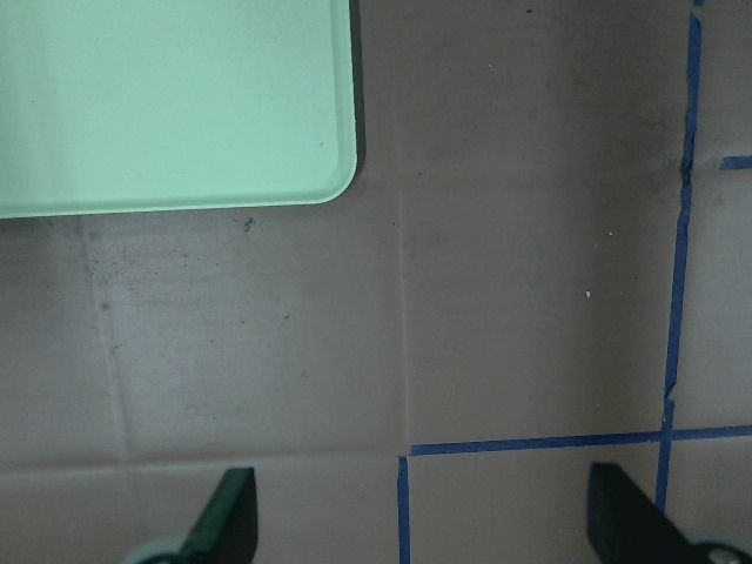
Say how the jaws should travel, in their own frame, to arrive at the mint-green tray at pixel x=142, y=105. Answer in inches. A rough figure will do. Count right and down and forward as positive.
-8, -7, 10
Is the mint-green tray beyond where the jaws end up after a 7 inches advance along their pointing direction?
Yes
